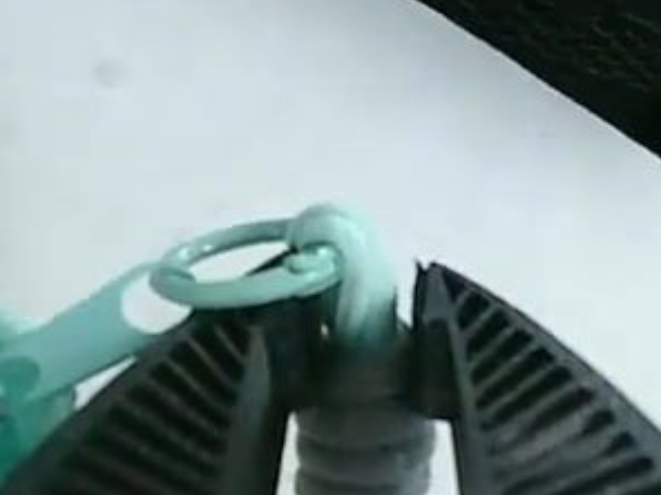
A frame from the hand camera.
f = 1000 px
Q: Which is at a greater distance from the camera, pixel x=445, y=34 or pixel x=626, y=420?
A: pixel x=445, y=34
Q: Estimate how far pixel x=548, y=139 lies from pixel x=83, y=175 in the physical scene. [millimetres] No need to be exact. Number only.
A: 190
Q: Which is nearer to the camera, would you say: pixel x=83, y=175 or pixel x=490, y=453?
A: pixel x=490, y=453
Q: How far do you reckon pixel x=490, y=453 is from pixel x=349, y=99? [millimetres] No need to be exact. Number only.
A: 306
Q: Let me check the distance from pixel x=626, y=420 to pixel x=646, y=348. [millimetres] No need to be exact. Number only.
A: 297
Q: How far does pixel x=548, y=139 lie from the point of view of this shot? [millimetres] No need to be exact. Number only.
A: 419
